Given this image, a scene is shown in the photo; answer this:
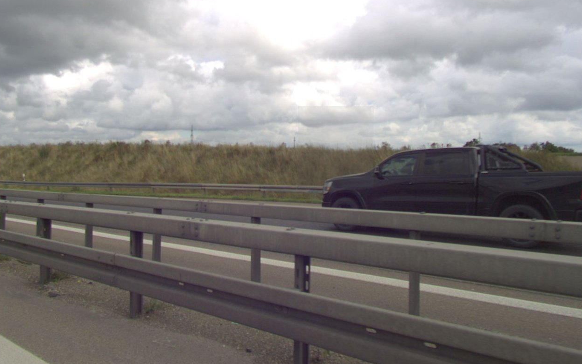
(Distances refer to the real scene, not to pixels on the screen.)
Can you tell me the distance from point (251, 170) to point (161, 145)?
582 inches

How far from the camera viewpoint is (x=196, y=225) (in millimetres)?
12584

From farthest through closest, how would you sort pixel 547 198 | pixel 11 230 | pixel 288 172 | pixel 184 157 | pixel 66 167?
pixel 66 167
pixel 184 157
pixel 288 172
pixel 11 230
pixel 547 198

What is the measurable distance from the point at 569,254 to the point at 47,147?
7350cm

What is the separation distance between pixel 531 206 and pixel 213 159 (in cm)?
3760

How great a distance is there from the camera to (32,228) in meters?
11.5

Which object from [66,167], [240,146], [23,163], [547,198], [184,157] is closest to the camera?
[547,198]

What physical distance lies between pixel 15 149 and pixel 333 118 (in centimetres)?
6533

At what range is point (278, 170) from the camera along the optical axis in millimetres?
39225

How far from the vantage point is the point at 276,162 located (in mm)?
40257

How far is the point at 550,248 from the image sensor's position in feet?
8.03

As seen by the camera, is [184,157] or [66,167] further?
[66,167]

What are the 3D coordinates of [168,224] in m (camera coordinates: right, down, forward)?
(-3.47, 1.17, 12.90)

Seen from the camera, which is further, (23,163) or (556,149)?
(23,163)

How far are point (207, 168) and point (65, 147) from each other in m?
30.1

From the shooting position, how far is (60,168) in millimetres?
54827

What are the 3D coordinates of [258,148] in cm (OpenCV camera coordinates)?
(-307, -297, 4275)

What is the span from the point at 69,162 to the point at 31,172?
18.6 feet

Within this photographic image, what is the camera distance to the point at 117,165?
49.9 metres

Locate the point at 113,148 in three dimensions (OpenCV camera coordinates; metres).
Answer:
(-21.25, -3.86, 53.55)

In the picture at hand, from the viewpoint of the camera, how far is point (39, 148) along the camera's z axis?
64.9 metres

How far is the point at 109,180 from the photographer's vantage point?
47.4 metres

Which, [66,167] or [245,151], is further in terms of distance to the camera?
[66,167]
